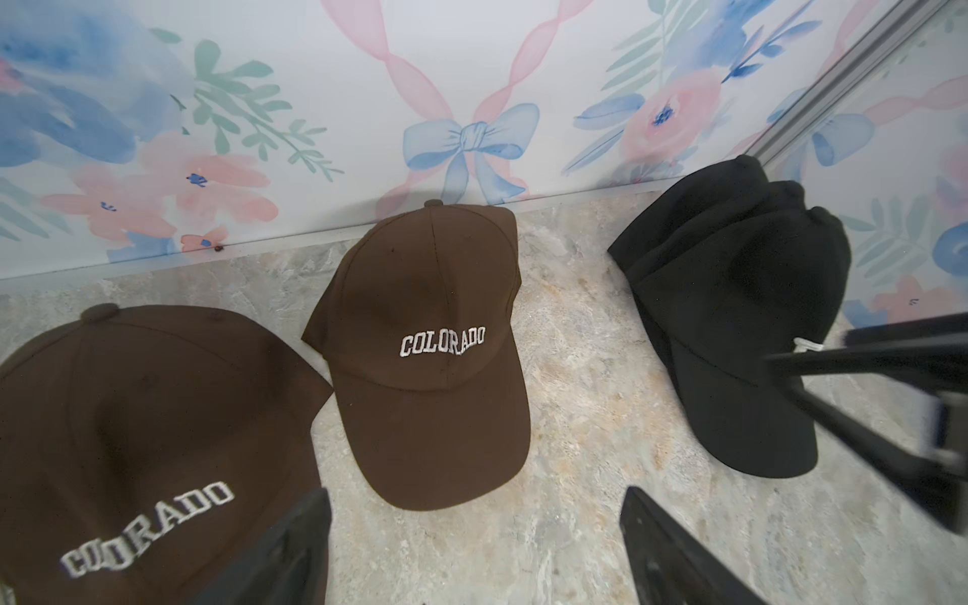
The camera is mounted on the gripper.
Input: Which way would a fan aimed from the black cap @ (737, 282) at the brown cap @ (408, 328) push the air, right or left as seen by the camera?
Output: left
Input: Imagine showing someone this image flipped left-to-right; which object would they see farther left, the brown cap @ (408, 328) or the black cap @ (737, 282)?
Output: the black cap
